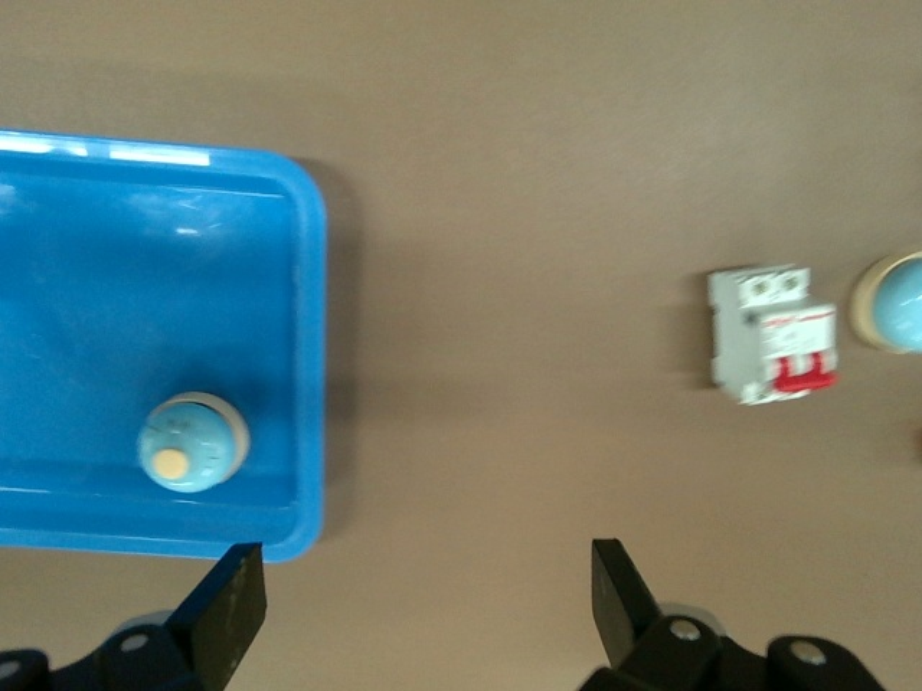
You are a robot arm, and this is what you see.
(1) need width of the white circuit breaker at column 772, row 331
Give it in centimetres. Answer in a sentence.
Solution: The real width of the white circuit breaker at column 772, row 331 is roughly 6.7 cm.
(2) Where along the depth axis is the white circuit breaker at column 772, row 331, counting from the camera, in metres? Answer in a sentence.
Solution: In camera coordinates, the white circuit breaker at column 772, row 331 has a depth of 0.296 m.
